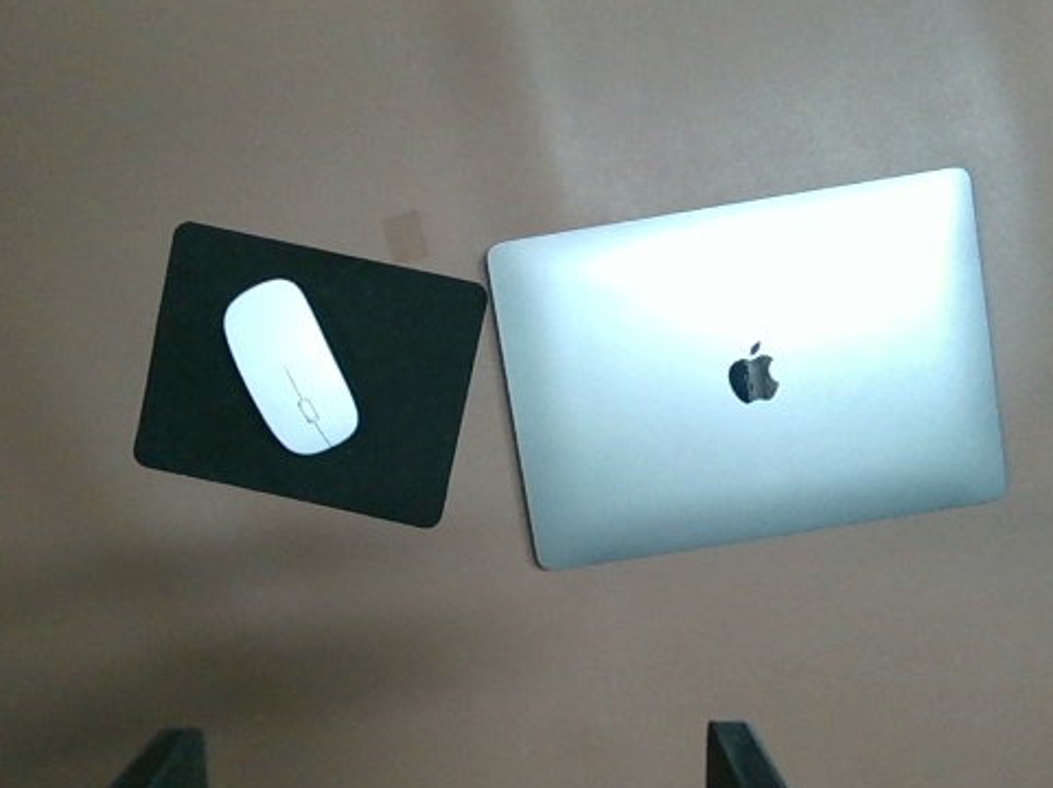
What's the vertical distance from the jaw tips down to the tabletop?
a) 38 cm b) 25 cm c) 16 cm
a) 38 cm
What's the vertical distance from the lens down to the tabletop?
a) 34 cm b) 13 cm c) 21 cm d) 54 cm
d) 54 cm
